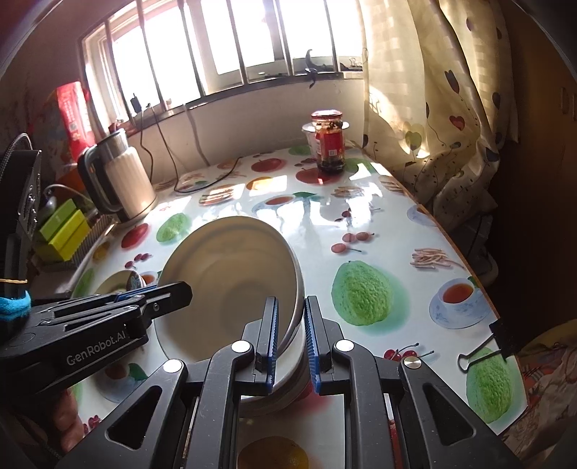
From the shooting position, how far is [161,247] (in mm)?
375

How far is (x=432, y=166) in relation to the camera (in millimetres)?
467

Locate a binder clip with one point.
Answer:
(483, 350)

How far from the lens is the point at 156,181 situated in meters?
0.671

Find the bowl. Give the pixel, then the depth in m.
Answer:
[227, 274], 0.171 m

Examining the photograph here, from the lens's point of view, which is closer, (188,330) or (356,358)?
(356,358)

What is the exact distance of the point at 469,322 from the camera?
18.0cm

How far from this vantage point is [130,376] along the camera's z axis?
19.5 cm

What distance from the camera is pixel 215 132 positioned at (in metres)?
0.613

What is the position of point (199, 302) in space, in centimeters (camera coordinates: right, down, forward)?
(-7.0, 4.5, 16.2)

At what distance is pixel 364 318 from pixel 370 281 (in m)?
0.051

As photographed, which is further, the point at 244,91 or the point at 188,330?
the point at 244,91

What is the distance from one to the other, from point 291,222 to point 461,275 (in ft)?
0.899

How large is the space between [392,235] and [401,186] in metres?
0.162

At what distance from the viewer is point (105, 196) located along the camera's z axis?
1.275 feet

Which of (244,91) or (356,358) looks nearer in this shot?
(356,358)

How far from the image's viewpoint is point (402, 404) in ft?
0.170

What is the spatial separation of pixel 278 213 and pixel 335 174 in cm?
17.3

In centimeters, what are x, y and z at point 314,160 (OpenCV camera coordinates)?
(6.8, -21.7, 53.9)
